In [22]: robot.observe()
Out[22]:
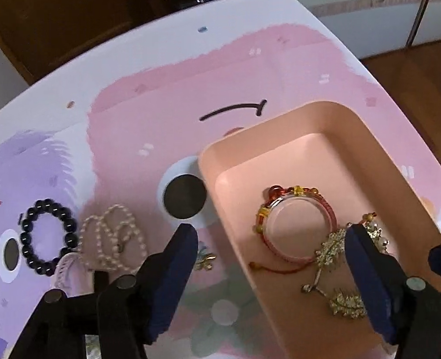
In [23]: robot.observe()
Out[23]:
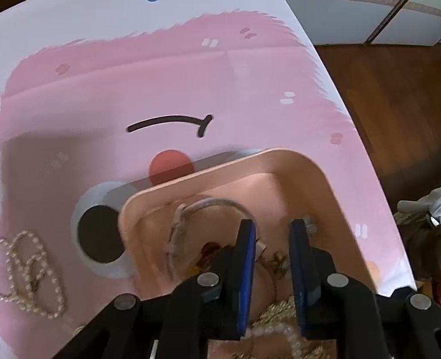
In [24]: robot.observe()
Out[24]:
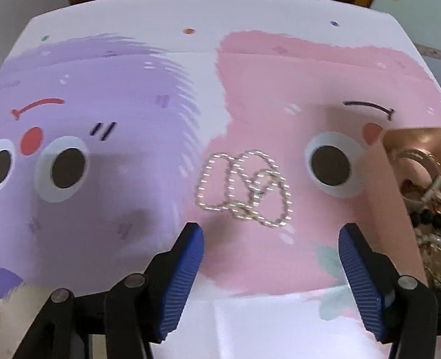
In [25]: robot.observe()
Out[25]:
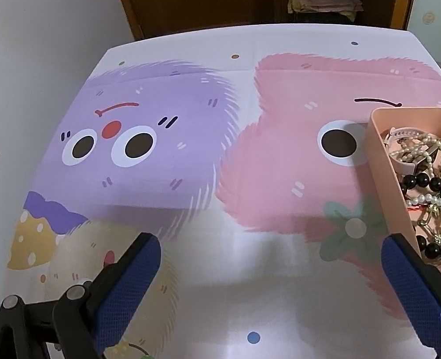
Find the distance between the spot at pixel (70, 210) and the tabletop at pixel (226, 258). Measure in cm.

roughly 20.9 cm

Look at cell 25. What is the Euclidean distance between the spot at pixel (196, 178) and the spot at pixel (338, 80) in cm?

roughly 24.3 cm

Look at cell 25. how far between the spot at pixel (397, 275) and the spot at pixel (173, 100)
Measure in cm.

roughly 35.8 cm

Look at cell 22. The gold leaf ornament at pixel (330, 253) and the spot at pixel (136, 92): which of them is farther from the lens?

the spot at pixel (136, 92)

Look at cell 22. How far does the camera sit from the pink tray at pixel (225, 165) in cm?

roughly 23.0 cm

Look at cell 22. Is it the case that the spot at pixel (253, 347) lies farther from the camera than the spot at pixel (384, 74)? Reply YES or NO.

NO

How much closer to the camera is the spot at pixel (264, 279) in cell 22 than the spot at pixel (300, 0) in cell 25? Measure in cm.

71.3 cm

